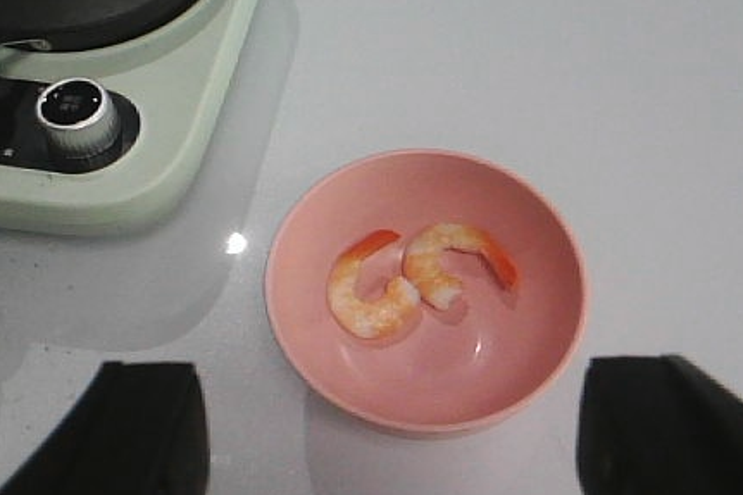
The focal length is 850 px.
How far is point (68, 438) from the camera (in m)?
0.092
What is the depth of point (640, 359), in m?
0.108
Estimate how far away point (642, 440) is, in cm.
9.5
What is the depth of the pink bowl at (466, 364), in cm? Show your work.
True size ≈ 13.1 cm
Opposite edges: (284, 219), (566, 360)
Size in the image = √((566 - 284)² + (360 - 219)²) = 315 px
Depth = focal length · true size / size in the image = 850 · 13.1 / 315 = 35.3 cm
